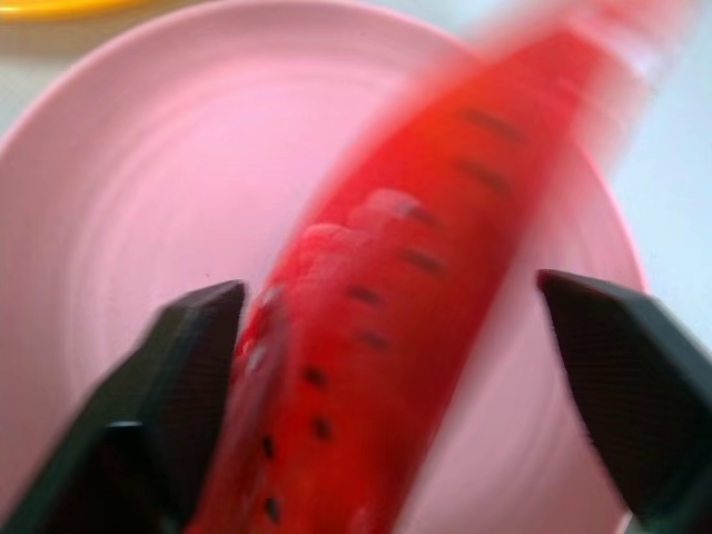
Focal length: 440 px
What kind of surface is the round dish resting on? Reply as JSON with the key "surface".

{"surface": "a plain, pale, flat surface"}

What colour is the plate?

The plate is pink.

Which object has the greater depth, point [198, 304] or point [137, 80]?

Point [137, 80]

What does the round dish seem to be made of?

The round dish seems to be made of plastic.

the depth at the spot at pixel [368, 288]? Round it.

9cm

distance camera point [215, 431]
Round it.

8cm

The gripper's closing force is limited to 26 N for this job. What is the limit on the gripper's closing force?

26 N

